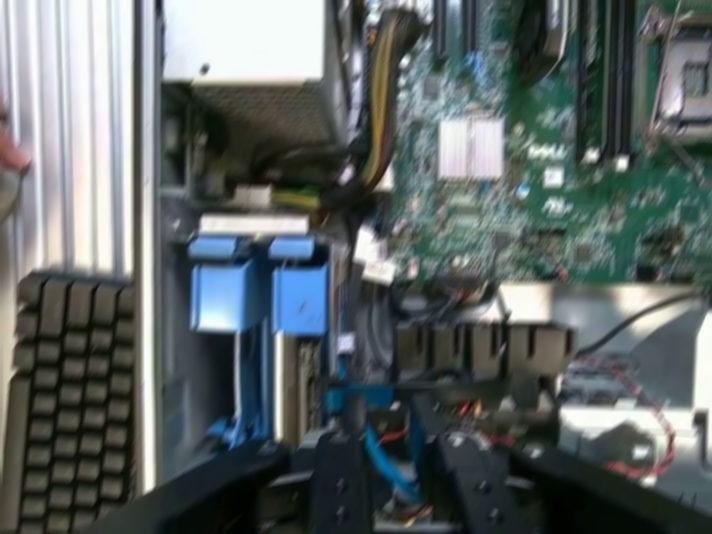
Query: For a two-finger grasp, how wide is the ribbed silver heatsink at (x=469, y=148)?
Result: roughly 4.3 centimetres
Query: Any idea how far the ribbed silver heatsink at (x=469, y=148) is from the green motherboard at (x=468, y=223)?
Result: roughly 5.1 centimetres
